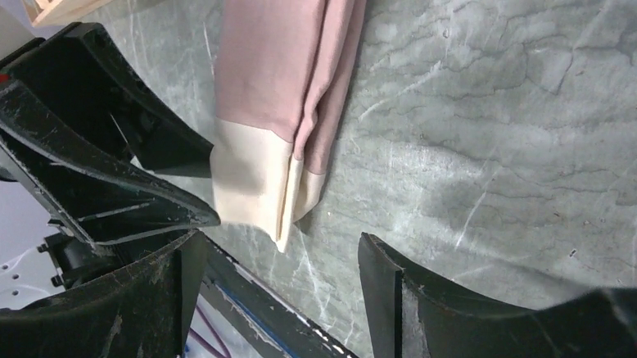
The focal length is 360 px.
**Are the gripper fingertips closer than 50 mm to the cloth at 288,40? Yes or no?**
No.

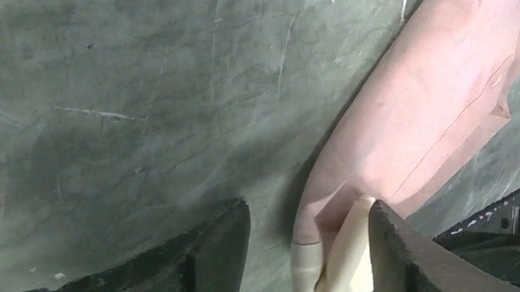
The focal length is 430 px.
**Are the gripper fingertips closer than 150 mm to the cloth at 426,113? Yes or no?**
Yes.

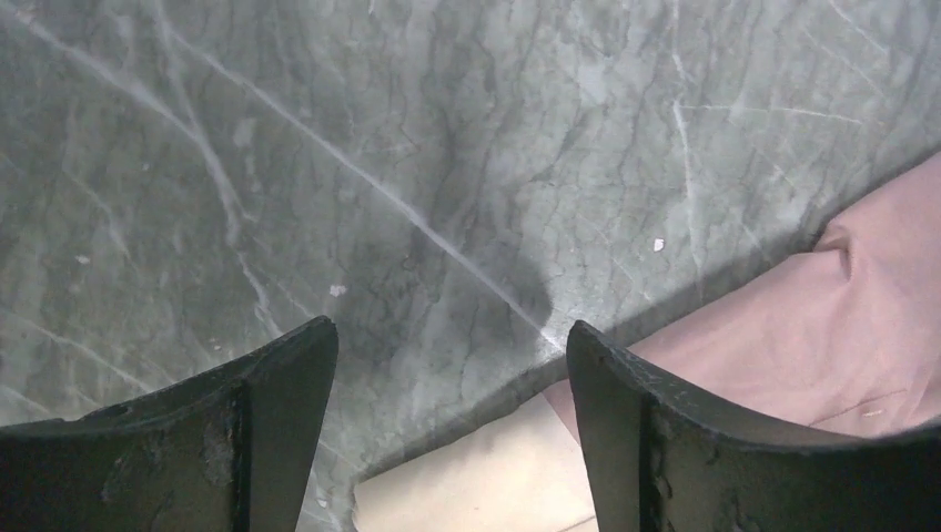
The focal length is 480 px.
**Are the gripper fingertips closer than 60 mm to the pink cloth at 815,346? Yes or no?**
No.

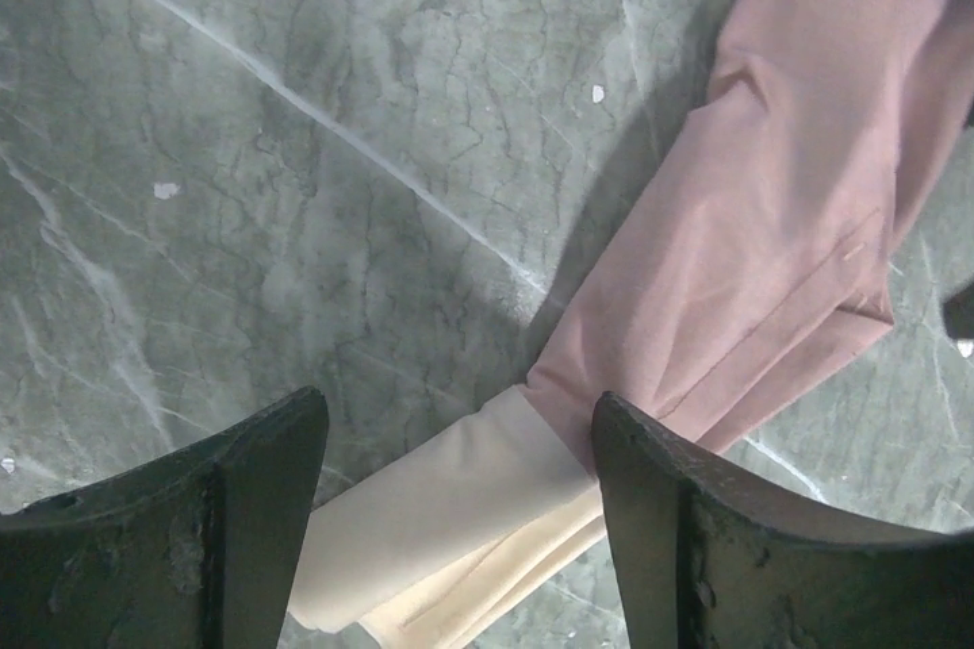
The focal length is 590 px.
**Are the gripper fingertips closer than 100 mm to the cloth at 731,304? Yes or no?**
Yes.

